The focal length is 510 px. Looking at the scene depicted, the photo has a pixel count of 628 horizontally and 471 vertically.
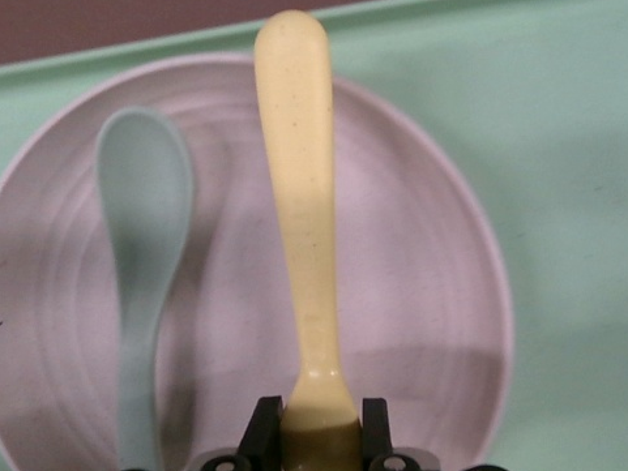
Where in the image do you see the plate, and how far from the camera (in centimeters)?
[457,319], 19.2 centimeters

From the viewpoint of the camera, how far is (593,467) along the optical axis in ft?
0.626

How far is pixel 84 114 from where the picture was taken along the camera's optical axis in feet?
0.617

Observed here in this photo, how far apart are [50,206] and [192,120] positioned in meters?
0.064

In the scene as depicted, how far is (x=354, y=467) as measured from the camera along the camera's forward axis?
0.463 feet

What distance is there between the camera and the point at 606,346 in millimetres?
186

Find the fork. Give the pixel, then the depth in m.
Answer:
[303, 226], 0.136 m

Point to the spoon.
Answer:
(145, 265)

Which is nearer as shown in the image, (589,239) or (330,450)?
(330,450)

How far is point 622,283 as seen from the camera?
18.3cm

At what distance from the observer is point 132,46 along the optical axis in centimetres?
19.8

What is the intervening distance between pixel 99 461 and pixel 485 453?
6.03 inches

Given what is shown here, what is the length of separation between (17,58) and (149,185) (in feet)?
0.269

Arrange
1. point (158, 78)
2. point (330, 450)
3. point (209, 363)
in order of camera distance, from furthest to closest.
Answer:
point (209, 363)
point (158, 78)
point (330, 450)

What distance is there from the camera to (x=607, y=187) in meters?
0.180

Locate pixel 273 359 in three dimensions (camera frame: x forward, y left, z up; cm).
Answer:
(19.9, 1.5, -4.8)

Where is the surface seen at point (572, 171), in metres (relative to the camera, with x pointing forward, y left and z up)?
(0.182, -0.097, 0.024)

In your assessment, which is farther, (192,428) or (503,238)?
(192,428)

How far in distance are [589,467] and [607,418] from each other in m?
0.022

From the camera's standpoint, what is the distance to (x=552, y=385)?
19.0cm
